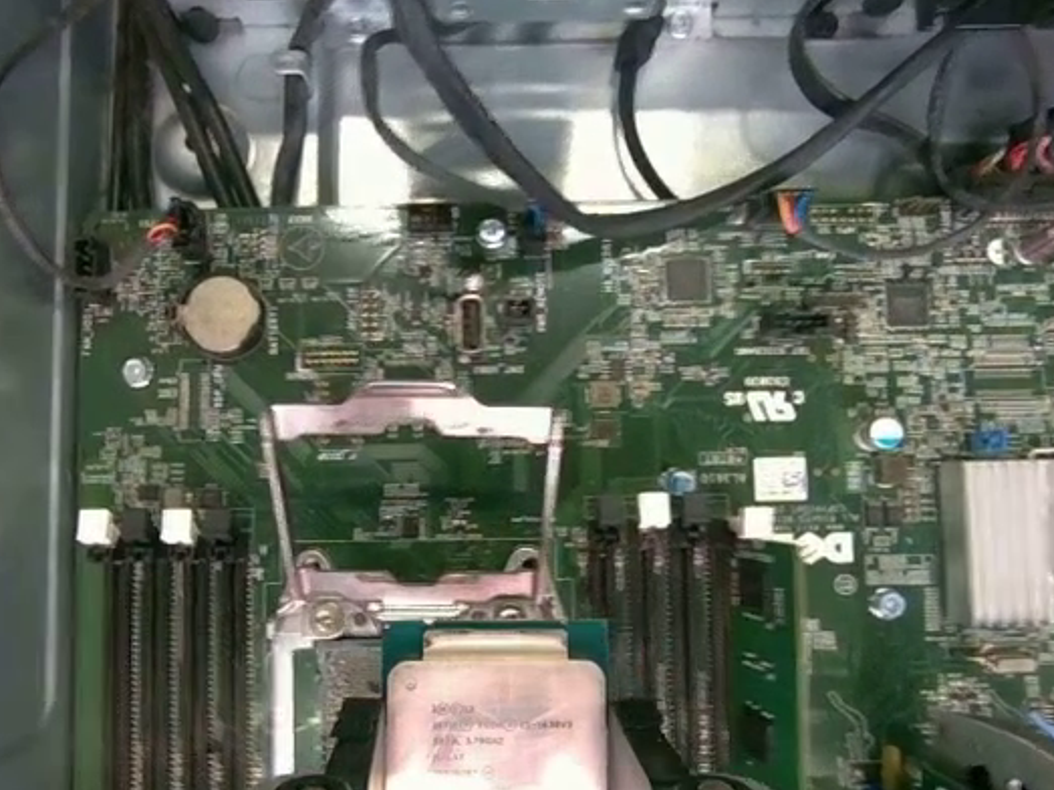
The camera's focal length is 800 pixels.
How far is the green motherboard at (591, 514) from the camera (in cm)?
20.2
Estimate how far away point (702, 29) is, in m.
0.230
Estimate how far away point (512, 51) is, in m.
0.232
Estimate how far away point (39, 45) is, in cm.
18.7
